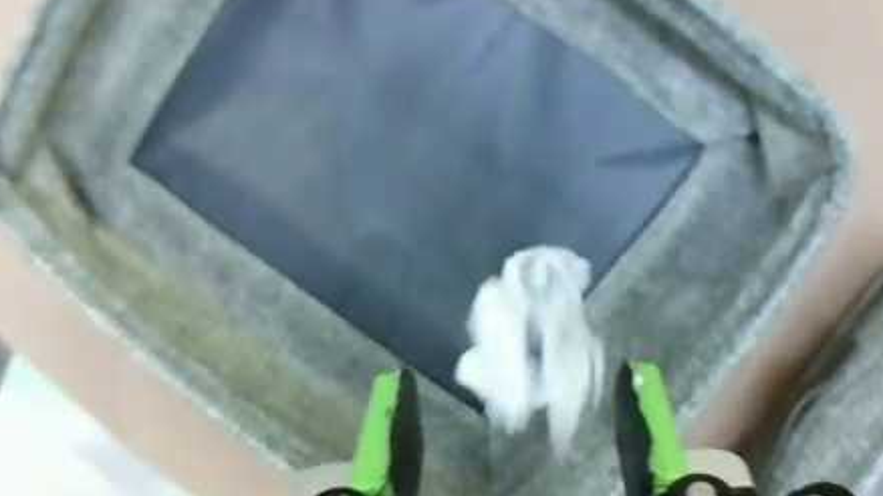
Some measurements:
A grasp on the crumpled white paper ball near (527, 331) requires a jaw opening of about 6.2cm.
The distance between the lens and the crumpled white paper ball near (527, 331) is 29.8cm.
